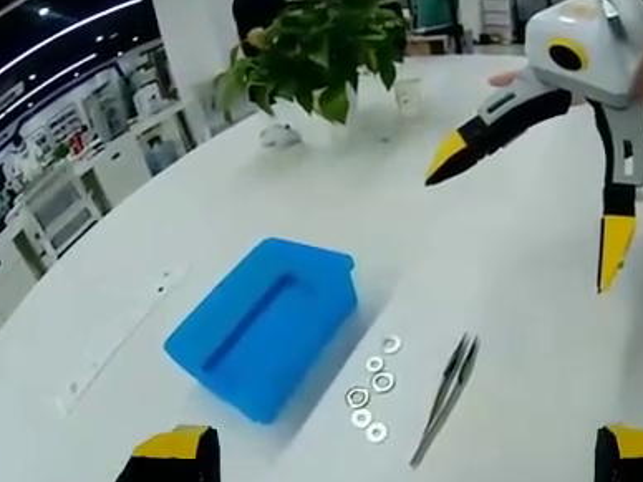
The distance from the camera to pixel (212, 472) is 8.4 cm.
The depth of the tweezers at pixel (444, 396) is 23.2 cm.
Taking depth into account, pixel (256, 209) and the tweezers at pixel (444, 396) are 42.9 cm apart.
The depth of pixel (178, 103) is 274.3 cm.
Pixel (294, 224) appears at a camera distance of 49.6 cm.
